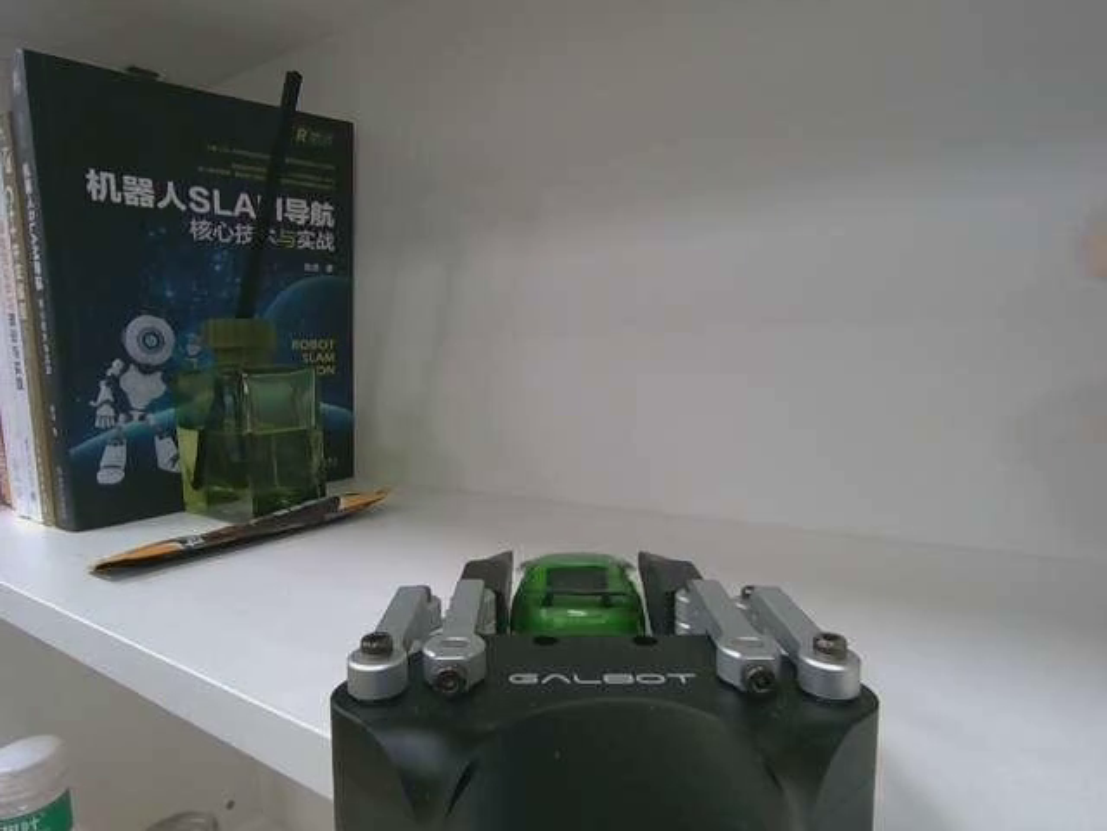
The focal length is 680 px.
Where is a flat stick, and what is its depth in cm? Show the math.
Location: (243, 532)
Edge pixels: (96, 573), (385, 494)
Apparent size = √((385 − 96)² + (573 − 494)²) = 300 px
Real size ≈ 14.6 cm
Distance = focal length × real size ÷ apparent size = 680 × 14.6 ÷ 300 = 33.1 cm
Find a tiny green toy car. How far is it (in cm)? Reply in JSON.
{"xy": [582, 594], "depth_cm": 20.0}
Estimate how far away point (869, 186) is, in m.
0.294
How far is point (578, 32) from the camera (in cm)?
36.6
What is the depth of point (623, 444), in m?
0.379
